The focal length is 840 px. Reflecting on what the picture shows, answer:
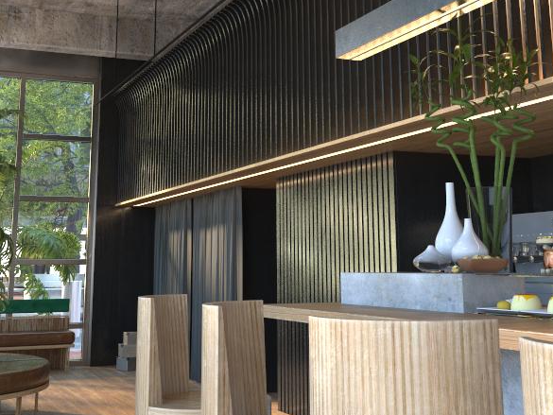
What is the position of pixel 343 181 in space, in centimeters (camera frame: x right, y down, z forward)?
(53, -21, 661)

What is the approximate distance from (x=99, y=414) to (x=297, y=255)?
2.17 meters

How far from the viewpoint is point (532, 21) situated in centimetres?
391

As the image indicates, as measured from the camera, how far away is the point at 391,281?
12.7ft

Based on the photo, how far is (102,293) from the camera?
11191 millimetres

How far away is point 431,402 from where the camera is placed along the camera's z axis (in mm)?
1869

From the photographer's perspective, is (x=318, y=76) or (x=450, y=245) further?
(x=318, y=76)

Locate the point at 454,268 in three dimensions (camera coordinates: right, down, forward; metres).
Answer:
(0.72, 0.24, 3.48)

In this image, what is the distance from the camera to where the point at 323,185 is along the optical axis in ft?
22.7

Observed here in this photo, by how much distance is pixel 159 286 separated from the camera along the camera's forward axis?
1100 cm

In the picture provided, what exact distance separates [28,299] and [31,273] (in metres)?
0.32

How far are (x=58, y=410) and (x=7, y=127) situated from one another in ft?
15.1

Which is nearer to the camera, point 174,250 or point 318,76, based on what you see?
point 318,76

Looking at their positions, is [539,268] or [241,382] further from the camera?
[539,268]

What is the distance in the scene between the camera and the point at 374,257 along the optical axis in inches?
244

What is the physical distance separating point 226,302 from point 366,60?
2748mm

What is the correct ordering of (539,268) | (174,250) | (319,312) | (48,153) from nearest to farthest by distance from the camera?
(319,312)
(539,268)
(174,250)
(48,153)

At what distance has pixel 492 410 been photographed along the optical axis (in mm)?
1892

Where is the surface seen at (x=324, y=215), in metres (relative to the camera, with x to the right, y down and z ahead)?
(0.39, 0.06, 6.90)

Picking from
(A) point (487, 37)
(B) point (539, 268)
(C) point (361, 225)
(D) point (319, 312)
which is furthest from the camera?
(C) point (361, 225)

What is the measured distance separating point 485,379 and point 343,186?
475 cm

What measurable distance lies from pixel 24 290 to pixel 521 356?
1027 cm

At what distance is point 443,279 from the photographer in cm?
350
